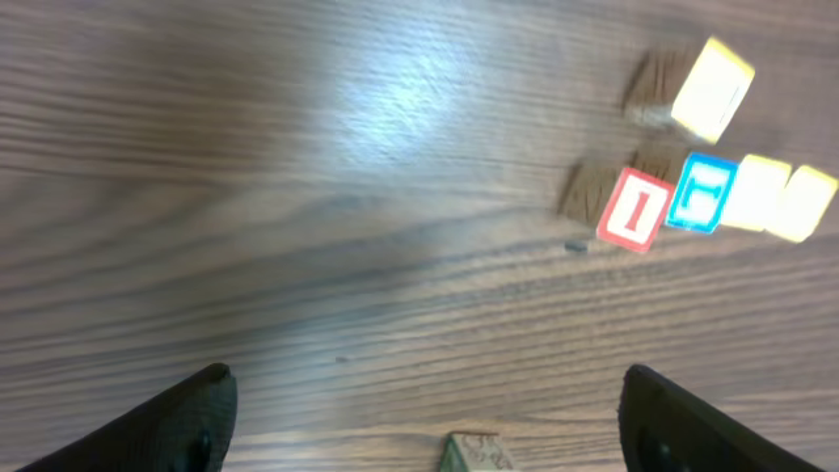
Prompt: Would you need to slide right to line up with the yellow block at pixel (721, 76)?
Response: yes

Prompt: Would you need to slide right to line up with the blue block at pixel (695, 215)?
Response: yes

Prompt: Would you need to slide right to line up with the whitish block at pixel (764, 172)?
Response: yes

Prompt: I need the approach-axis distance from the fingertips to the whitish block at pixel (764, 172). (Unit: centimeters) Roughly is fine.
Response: Roughly 12 cm ahead of the tips.

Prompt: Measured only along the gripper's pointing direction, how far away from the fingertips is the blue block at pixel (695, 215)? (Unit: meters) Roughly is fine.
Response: About 0.10 m.

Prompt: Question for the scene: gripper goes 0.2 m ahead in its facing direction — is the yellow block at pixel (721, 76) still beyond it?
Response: no

